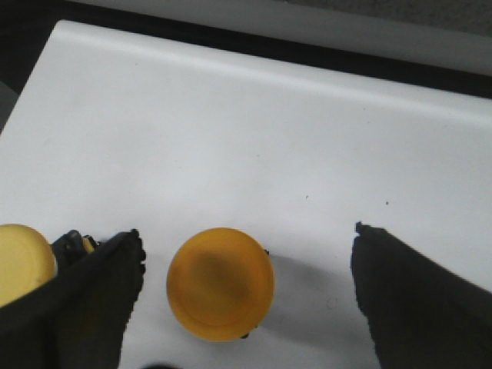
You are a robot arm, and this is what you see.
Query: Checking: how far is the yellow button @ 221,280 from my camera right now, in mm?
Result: 133 millimetres
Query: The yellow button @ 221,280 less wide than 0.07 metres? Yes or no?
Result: yes
